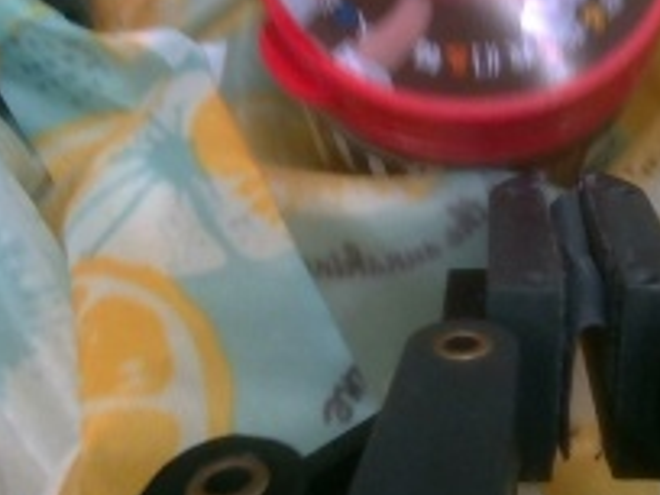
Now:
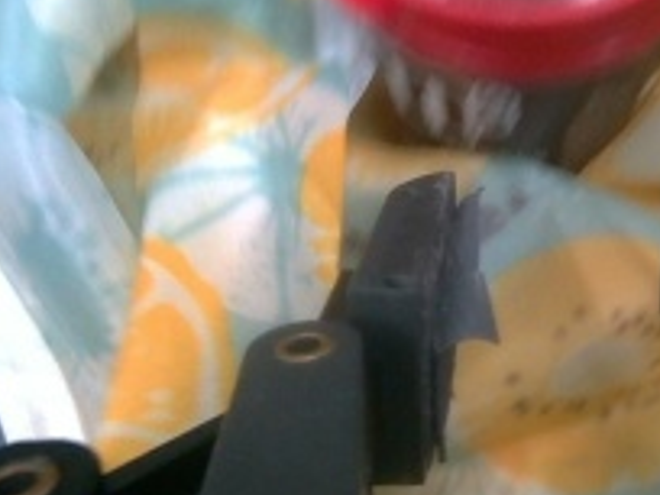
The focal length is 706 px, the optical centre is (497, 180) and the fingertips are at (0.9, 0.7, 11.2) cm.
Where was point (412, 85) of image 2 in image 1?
[352, 150]
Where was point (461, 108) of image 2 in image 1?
[404, 168]
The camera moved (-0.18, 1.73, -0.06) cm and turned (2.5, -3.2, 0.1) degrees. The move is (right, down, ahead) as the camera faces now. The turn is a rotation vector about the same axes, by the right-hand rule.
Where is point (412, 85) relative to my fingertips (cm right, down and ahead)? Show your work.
Match in image 1: (352, 150)
Lens distortion: small
Without the rotation = (352, 150) rotated by (-2.5, 3.2, -0.1) degrees = (393, 181)
Disparity in y = 181 − 85 = 96 px
Pixels from centre = 181 − 180 = 1 px
Depth = (focal length × move down − pixels from centre × move ahead) / disparity = (706 × 1.73 − 1 × (-0.06)) / 96 = (1221.38 − (-0.06)) / 96 = 1221.44 / 96 = 12.7 cm
Right of the camera = (x − centre x) × depth / focal length = (412 − 497) × 12.7 / 706 = -1.5 cm
Down from the camera = (y − centre y) × depth / focal length = (85 − 180) × 12.7 / 706 = -1.7 cm
Offset = (right, down, depth) − fingertips = (-1.5, -1.7, 12.7) − (0.9, 0.7, 11.2) = (-2.4, -2.4, 1.5) cm
Between the fingers? no
